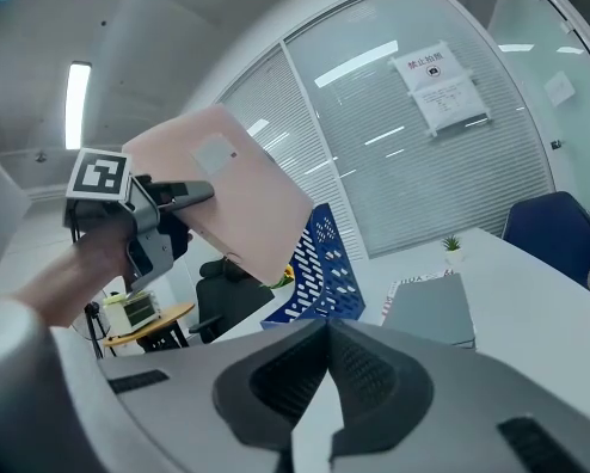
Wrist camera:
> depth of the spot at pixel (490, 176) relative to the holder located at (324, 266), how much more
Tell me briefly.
Around 12.6 centimetres, I think.
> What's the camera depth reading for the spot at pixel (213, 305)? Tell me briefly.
134.0 centimetres from the camera.
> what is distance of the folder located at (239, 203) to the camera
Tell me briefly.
Depth: 31.2 centimetres.
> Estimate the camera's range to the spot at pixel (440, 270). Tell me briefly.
Roughly 43.8 centimetres.
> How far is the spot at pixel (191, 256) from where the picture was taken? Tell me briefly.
The spot at pixel (191, 256) sits about 198.7 centimetres away.
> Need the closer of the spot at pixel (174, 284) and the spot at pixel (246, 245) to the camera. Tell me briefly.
That's the spot at pixel (246, 245).
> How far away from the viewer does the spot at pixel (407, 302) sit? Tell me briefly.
The spot at pixel (407, 302) sits about 30.3 centimetres away.
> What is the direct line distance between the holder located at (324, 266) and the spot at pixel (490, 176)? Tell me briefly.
~88.7 centimetres
